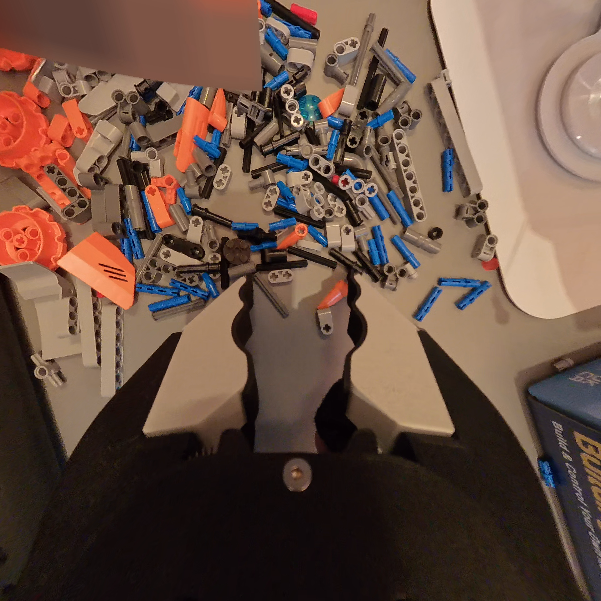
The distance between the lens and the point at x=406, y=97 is 0.154 m.
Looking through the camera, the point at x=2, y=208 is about 0.148 m away.
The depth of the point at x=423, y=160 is 0.156 m.
